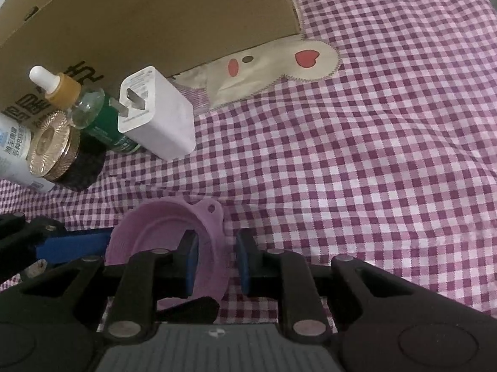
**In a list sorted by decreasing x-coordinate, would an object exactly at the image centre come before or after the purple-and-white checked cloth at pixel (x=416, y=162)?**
after

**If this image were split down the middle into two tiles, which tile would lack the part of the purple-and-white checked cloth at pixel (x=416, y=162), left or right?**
left

